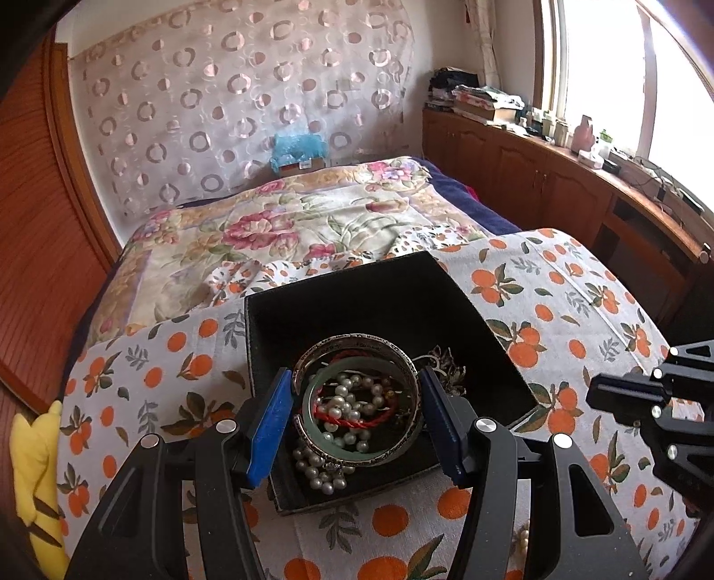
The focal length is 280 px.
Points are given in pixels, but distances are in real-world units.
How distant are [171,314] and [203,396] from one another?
0.579 meters

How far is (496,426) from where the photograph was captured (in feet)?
0.228

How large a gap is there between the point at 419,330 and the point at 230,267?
0.664 meters

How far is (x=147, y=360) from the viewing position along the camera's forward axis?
19.5 cm

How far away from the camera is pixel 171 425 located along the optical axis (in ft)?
0.511

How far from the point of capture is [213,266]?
0.749 metres

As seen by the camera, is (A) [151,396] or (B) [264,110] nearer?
(A) [151,396]

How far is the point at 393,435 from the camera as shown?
14.7 centimetres

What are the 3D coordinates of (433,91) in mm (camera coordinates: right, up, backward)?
(572, 1572, -1530)

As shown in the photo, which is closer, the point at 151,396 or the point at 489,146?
the point at 151,396

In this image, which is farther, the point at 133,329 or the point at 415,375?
the point at 133,329

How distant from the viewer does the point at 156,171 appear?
1331mm

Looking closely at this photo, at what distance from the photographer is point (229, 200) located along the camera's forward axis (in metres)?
1.071

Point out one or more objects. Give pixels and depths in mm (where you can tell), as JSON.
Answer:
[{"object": "black open box", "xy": [339, 286], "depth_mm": 177}, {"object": "floral quilt", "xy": [290, 223], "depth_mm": 892}, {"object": "green jade bangle", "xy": [313, 424]}, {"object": "wide silver bangle", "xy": [357, 346]}, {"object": "yellow soft toy", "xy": [34, 469]}, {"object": "red cord bracelet", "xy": [353, 423]}]

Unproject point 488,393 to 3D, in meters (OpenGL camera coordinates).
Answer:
(0.077, -0.052, -0.141)

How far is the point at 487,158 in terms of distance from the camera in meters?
1.329

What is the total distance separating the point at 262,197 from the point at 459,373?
1.125m

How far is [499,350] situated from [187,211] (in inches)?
50.69
